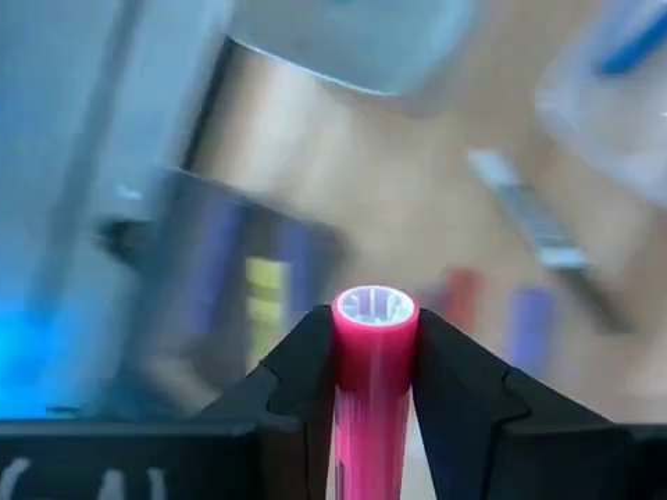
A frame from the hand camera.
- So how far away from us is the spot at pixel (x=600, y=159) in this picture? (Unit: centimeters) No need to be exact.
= 27
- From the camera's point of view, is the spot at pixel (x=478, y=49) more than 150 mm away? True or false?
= True.
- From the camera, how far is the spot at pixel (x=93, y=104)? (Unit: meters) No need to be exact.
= 1.75
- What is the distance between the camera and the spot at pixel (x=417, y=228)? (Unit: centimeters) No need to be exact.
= 32
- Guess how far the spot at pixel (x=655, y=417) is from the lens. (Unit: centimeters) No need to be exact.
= 25
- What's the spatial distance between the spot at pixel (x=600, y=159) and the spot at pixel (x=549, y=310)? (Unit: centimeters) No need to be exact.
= 10
